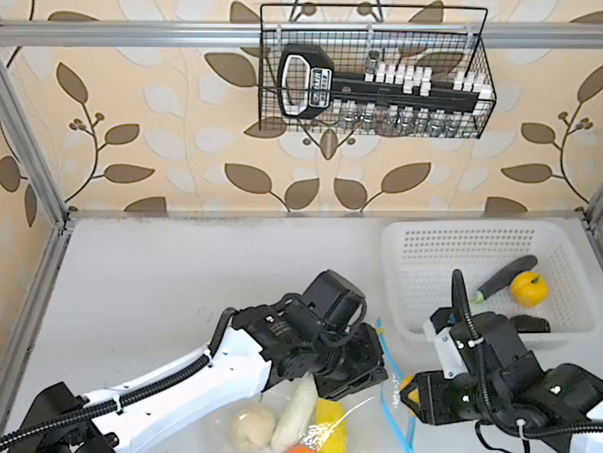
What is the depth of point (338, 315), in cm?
64.5
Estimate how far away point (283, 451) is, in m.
0.88
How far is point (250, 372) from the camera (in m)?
0.55
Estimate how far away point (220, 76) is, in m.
1.01
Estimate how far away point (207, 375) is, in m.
0.53
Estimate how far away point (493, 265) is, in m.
1.12
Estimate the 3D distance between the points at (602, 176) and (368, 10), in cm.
63.2
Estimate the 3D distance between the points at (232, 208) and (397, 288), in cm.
41.4
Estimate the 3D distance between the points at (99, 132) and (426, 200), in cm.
69.7
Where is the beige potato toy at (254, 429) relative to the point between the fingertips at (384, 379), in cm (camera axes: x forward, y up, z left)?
7.3, -9.2, 18.9
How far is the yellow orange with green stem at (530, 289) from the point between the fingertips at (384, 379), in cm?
39.9
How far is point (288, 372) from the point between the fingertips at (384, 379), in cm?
24.9
